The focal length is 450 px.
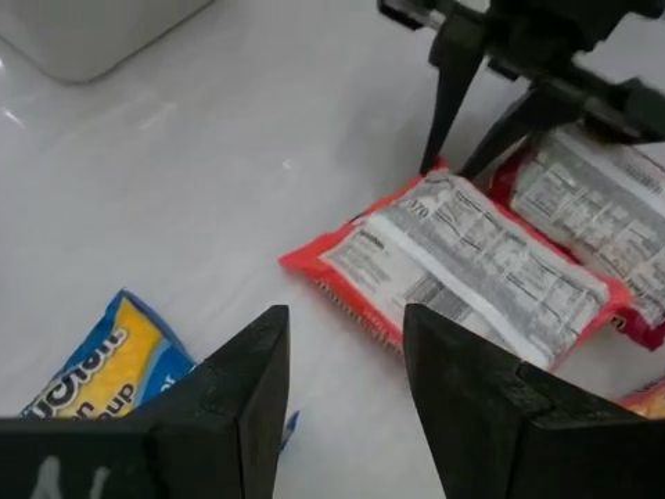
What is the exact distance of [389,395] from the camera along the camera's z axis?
0.234m

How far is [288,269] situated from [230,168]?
7.8 cm

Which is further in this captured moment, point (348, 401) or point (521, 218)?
point (521, 218)

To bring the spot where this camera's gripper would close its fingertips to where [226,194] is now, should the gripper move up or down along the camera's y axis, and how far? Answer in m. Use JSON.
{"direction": "up", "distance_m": 0.054}

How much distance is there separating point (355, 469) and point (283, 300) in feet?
0.305

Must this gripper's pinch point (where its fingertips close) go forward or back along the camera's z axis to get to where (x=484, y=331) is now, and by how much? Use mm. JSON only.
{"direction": "forward", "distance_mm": 112}

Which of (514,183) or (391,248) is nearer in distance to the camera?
(391,248)

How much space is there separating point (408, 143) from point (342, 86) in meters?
0.064

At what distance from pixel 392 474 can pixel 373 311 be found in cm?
7.9

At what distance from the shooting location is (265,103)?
1.008 feet

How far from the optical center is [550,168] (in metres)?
0.272

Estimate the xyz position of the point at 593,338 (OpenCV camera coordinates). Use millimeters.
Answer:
(148, 51, 262)

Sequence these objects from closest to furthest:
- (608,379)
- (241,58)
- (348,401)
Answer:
(348,401) < (608,379) < (241,58)

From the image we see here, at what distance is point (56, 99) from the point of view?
28.7 centimetres

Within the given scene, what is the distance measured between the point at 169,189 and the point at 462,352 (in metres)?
0.233

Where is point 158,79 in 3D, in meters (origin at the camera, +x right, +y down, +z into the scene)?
(-0.121, -0.118, 0.304)

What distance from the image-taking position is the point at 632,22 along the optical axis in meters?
0.393

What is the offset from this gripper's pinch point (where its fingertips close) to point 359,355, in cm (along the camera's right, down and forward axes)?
(1.0, 3.7, 13.1)

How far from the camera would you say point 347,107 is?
0.314 m

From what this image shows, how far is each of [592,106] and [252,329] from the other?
240 mm

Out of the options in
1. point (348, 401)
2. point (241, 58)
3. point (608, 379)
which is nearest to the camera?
point (348, 401)

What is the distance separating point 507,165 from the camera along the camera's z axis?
28.6 cm

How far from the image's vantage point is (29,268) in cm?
23.7

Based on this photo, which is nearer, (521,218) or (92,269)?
(92,269)

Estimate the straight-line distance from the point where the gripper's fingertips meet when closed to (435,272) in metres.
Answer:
0.132

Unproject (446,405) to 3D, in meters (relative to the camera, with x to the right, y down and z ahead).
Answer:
(0.020, 0.028, 0.081)

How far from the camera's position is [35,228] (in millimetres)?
247
